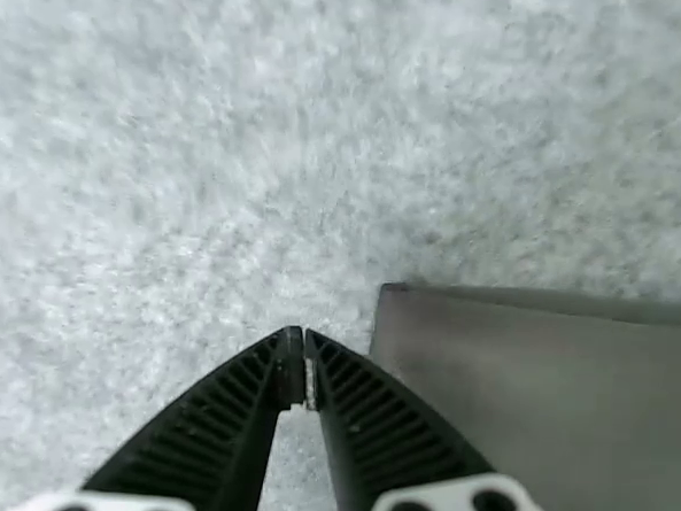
### Who's farther from the camera here, the surface at 570,32 or the surface at 664,231?
the surface at 664,231

### At what distance from the camera does the surface at 280,371 appear? Roughly is fine. Spell it out.
twelve centimetres

### What's the depth of the surface at 651,277 in this frame? Roughly is fine. Spell it out.
sixteen centimetres

### Looking at this photo, what's the depth of the surface at 495,306? Roughly is fine. Spell it out.
sixteen centimetres

